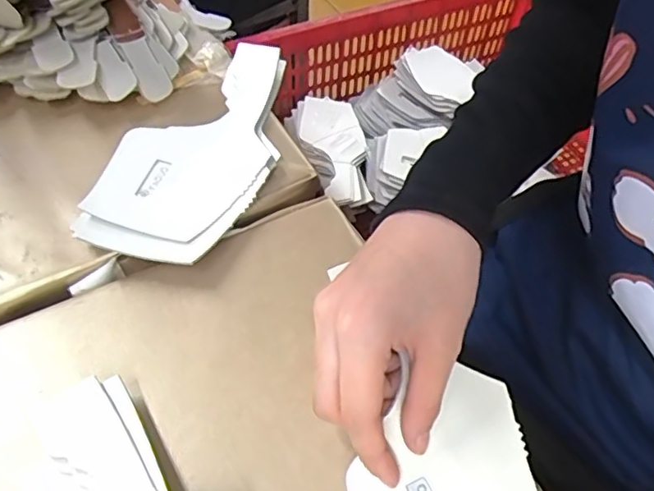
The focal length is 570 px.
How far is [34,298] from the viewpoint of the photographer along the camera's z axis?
32.5 cm

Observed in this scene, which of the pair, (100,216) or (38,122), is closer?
(100,216)

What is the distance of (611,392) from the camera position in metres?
0.329

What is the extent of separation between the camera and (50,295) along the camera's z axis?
327mm

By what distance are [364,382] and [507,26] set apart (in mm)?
857

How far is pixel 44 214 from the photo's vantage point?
35.3cm

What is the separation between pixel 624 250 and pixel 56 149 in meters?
0.352

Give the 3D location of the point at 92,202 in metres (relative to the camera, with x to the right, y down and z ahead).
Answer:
(-0.138, -0.025, 0.332)

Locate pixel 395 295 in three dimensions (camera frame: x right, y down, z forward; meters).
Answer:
(0.031, 0.022, 0.255)

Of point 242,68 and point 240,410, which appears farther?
point 242,68

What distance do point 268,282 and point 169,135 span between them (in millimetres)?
126

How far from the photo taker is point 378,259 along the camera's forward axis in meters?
0.268

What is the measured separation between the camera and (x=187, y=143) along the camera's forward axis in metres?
0.383

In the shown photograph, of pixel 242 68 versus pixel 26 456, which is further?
pixel 242 68

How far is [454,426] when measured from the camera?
294 millimetres

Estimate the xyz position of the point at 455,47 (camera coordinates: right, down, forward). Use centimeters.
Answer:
(20.8, -32.0, 93.1)

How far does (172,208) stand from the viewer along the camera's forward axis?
0.347 meters

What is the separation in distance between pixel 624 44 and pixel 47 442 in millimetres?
321

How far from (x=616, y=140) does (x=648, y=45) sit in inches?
1.72

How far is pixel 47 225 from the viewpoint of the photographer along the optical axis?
348 millimetres

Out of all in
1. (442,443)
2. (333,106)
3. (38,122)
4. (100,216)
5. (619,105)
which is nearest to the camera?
(619,105)

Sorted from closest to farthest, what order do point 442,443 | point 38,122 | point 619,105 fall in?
1. point 619,105
2. point 442,443
3. point 38,122

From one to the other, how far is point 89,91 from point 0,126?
2.79 inches
